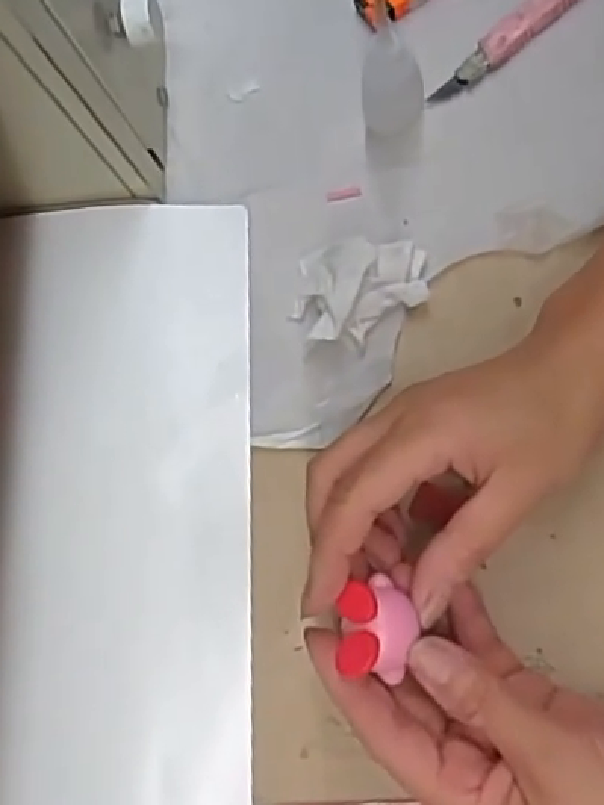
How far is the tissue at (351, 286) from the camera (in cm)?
41.7
